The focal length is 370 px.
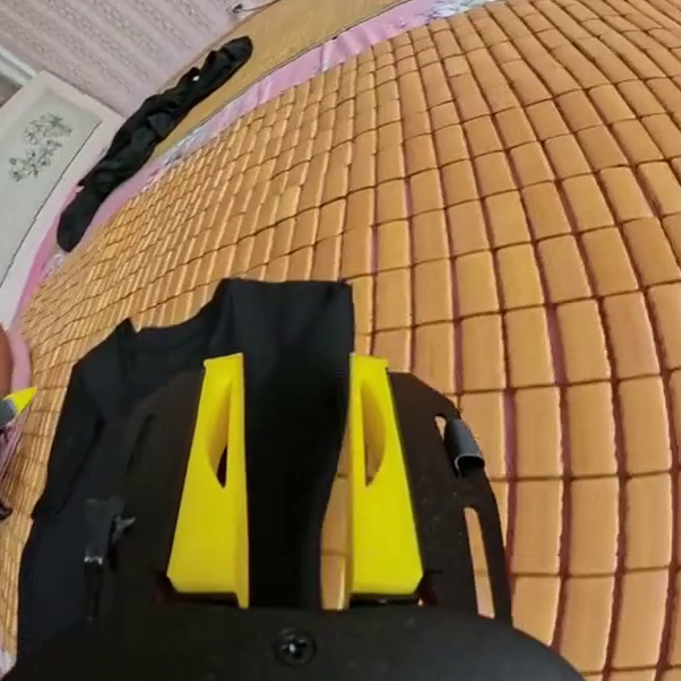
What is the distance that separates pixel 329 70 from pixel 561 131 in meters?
0.353

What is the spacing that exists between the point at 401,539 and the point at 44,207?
175.0cm

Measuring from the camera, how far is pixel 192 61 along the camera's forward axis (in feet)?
3.987

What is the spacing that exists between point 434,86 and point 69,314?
699mm

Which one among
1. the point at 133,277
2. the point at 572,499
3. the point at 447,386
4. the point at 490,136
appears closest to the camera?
the point at 572,499

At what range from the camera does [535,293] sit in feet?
0.586

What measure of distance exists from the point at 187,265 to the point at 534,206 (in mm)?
337

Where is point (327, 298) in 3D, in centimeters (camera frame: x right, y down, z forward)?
(-0.8, -2.8, 24.3)

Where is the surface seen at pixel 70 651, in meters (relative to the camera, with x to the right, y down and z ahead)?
(-0.039, 0.047, 0.033)

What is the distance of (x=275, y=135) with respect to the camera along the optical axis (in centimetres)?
41.3

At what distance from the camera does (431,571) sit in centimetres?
5.9

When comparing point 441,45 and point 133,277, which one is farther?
point 133,277

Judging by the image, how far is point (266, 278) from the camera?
0.294 m

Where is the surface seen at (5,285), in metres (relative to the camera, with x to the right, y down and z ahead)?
(-1.244, -0.228, 1.012)

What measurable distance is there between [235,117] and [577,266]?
57.1cm

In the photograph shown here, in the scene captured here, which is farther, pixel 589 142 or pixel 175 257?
pixel 175 257

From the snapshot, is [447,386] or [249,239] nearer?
[447,386]

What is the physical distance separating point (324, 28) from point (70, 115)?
1532 mm

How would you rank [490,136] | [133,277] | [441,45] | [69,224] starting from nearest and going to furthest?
1. [490,136]
2. [441,45]
3. [133,277]
4. [69,224]

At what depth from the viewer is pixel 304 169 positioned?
0.340 metres

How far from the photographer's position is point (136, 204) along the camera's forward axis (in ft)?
2.065

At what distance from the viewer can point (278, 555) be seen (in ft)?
0.589

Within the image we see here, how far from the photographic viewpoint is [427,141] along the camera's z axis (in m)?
0.265
